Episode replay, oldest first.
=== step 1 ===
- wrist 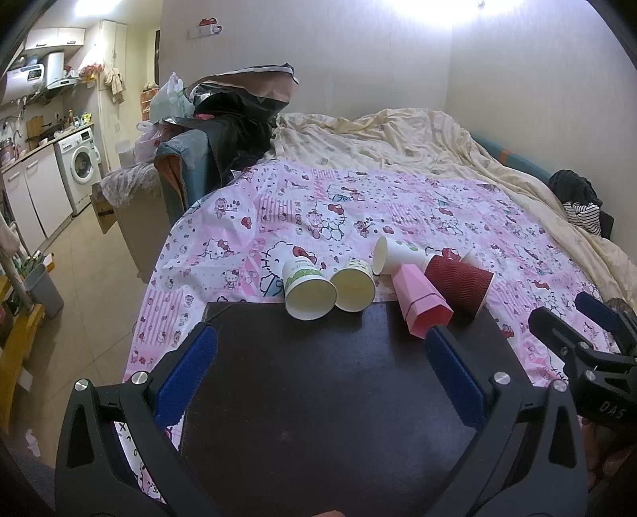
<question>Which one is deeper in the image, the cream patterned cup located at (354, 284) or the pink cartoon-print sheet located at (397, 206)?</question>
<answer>The pink cartoon-print sheet.</answer>
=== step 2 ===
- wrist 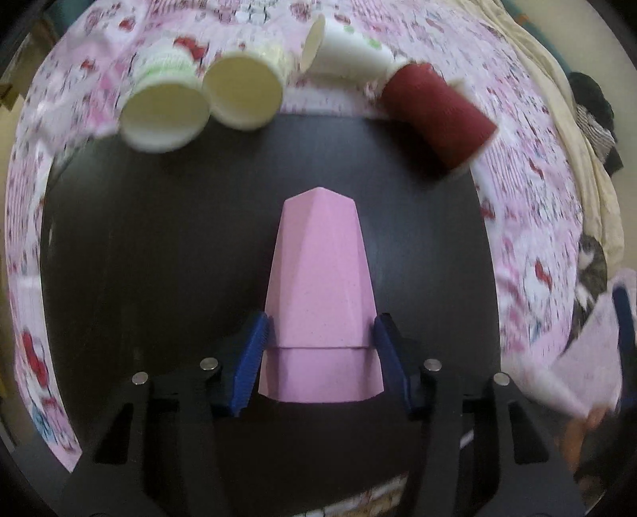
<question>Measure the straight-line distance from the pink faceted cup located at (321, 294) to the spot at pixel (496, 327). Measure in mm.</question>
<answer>~277 millimeters.</answer>
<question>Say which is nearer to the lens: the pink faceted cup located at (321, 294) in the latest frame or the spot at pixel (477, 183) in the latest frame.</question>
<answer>The pink faceted cup located at (321, 294) in the latest frame.</answer>
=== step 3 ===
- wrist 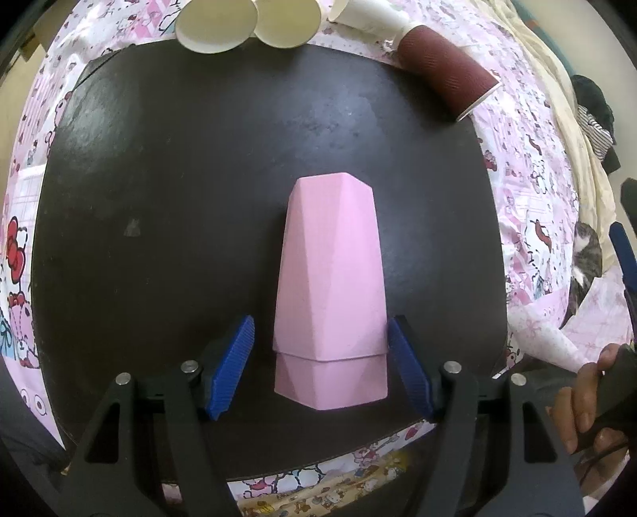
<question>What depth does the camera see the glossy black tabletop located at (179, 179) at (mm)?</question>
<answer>~143 millimeters.</answer>
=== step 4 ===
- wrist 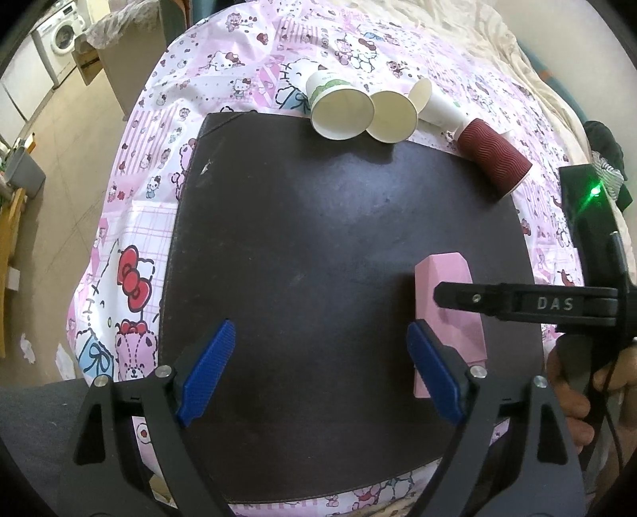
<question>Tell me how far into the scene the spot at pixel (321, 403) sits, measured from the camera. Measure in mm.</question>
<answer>~175 millimeters.</answer>
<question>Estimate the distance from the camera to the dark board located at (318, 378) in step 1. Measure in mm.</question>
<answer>~269 millimeters.</answer>
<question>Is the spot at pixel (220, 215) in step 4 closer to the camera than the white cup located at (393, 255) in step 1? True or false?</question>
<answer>True.</answer>
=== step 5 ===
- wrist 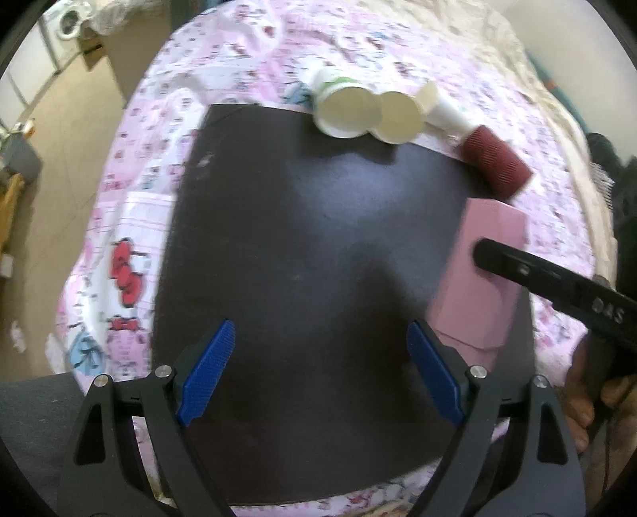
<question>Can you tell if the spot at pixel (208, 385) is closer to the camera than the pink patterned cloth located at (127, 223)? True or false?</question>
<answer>True.</answer>
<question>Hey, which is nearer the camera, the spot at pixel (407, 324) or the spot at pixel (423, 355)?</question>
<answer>The spot at pixel (423, 355).</answer>
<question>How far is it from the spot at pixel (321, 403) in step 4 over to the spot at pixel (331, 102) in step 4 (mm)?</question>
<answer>~283 millimeters.</answer>
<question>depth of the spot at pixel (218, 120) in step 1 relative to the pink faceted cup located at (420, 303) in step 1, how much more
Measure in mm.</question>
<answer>~422 millimeters.</answer>
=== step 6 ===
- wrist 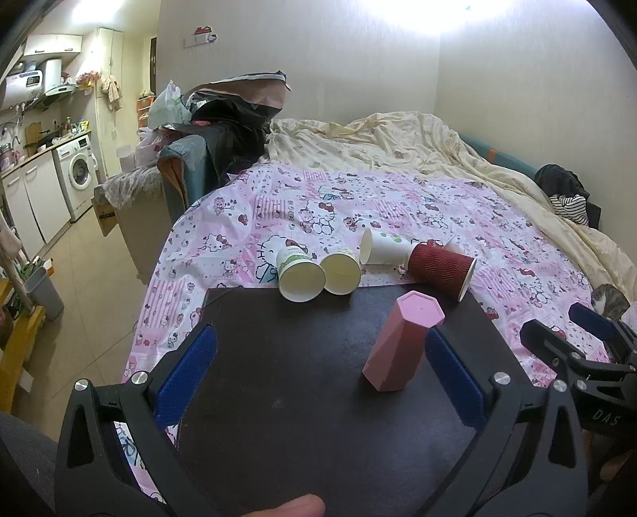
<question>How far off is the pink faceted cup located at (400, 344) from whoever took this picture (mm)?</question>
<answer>~218 millimeters.</answer>
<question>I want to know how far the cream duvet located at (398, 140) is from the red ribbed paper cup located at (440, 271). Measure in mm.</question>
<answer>~1228 millimeters.</answer>
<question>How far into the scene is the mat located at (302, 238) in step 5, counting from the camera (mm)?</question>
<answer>~211 millimeters.</answer>
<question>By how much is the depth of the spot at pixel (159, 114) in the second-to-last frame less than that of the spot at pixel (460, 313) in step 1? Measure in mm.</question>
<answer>156 millimeters.</answer>
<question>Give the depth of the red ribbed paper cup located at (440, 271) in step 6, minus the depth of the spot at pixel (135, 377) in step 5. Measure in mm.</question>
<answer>262 millimeters.</answer>
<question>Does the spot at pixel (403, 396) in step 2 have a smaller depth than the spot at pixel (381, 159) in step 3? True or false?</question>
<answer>True.</answer>
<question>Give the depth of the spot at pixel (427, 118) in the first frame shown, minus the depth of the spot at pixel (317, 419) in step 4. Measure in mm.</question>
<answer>1150 millimeters.</answer>
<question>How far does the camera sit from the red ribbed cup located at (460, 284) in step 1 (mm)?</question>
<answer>~351 millimeters.</answer>
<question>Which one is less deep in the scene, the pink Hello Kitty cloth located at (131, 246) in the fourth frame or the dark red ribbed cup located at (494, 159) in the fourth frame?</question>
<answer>The pink Hello Kitty cloth.</answer>
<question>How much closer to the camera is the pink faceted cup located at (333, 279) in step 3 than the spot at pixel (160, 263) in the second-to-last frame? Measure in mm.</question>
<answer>73 millimeters.</answer>
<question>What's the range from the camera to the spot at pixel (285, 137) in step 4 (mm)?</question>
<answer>~249 millimeters.</answer>
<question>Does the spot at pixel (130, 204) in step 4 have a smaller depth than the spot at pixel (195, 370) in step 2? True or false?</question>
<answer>False.</answer>
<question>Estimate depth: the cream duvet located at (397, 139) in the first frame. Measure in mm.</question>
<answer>~1245 millimeters.</answer>
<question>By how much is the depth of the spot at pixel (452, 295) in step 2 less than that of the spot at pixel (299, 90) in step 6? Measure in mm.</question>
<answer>1125 millimeters.</answer>
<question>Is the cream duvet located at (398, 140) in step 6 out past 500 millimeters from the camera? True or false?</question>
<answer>True.</answer>
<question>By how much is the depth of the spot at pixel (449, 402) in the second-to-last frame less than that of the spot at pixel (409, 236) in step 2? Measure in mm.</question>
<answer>158 millimeters.</answer>
